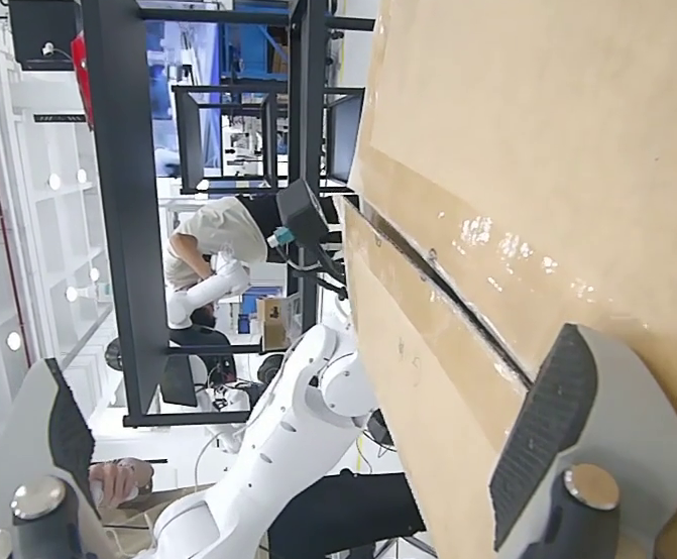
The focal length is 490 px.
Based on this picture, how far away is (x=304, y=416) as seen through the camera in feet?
1.687

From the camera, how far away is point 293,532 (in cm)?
85.8

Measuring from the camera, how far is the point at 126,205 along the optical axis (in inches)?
32.65

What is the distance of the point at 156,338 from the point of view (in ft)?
3.162

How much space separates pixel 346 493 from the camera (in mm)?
930

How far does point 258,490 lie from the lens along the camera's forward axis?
54.1cm

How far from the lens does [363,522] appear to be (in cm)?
90.8

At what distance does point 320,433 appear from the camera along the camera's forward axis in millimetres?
530

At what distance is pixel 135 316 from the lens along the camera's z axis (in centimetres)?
83.7

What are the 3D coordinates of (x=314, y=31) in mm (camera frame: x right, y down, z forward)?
(-43, -380, 783)

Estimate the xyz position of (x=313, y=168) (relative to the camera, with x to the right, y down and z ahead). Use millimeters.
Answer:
(-49, -176, 843)
